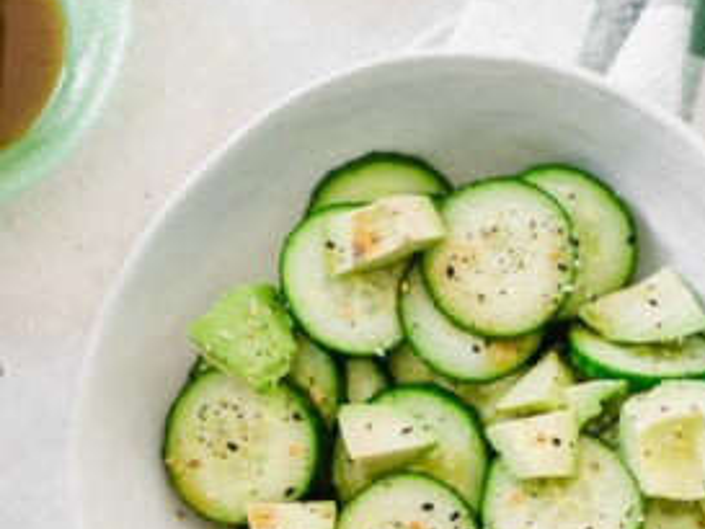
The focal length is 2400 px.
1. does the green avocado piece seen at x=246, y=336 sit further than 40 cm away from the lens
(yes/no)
yes
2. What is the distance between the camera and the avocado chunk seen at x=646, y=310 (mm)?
It's roughly 659 mm from the lens.
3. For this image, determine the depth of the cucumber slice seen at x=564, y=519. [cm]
Close to 65.0 cm.
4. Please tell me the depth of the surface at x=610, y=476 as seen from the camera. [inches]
Around 25.6 in.
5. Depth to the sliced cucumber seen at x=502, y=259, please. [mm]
Roughly 658 mm from the viewpoint.
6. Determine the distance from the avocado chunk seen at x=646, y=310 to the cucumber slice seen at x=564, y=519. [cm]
I'd say 6.2 cm.
